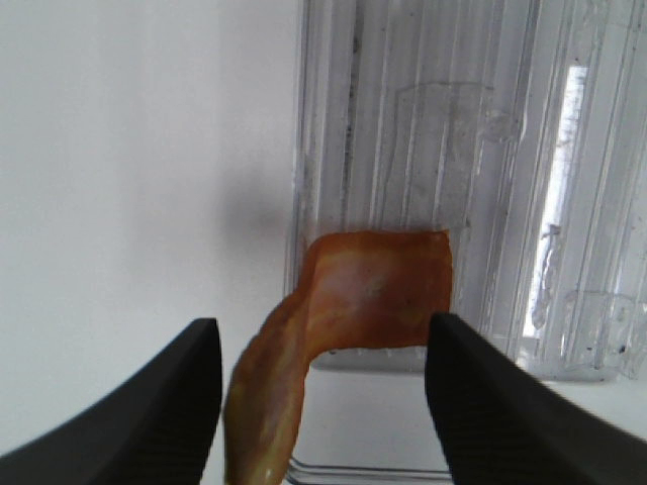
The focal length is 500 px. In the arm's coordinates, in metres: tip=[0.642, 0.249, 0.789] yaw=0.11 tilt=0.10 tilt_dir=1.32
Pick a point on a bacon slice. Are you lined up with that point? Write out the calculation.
Bacon slice: pixel (369, 292)
Spot straight below the gripper: (314, 278)
Error right in the image ≈ 0.020 m
Error up in the image ≈ -0.008 m
Image right, in the arm's axes = (cos(yaw), sin(yaw)) = (cos(0.11), sin(0.11)) = (0.994, 0.110)
Image up, in the arm's axes = (-sin(yaw), cos(yaw)) = (-0.110, 0.994)
Move = error right × image right + error up × image up = 0.020 × (0.994, 0.110) + (-0.008) × (-0.110, 0.994) = (0.021, -0.006) m
Target = tip + move = (0.642, 0.249) + (0.021, -0.006) = (0.663, 0.243) m
Distance to move = √(0.021² + (-0.006)²) = 0.022 m
Lined up (within 0.02 m)? 0.022 ≥ 0.02, so no
